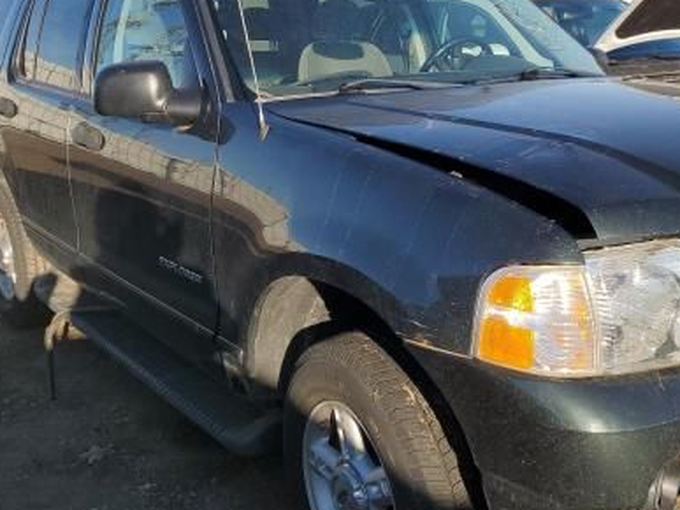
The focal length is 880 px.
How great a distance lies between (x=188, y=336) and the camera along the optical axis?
3.28m

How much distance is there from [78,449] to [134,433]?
241 millimetres

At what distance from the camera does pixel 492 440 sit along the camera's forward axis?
1.95 meters

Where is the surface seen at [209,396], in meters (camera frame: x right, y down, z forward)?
(-0.46, 0.50, 3.19)

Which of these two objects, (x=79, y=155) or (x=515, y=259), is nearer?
(x=515, y=259)

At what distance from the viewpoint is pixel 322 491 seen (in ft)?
8.75

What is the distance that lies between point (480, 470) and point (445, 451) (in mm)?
155

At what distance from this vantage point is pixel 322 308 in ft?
8.76

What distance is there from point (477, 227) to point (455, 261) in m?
0.09

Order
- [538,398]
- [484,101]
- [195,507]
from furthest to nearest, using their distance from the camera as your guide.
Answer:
[195,507] > [484,101] > [538,398]

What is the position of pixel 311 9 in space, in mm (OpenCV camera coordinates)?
(-101, -900, 3255)

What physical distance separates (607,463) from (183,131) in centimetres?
188

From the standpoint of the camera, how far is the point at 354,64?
10.5ft

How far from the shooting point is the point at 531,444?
1.87m

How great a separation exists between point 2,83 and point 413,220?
3.45 m

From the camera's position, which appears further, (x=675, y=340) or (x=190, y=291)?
(x=190, y=291)

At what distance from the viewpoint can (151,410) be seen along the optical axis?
13.8ft

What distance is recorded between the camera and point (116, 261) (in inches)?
146

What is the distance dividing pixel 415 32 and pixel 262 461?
1838 mm

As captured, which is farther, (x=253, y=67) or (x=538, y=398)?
(x=253, y=67)

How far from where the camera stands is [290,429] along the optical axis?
268 centimetres

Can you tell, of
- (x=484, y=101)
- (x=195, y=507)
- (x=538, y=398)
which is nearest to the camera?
(x=538, y=398)

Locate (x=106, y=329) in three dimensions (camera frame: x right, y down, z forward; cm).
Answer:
(-102, 33, 400)
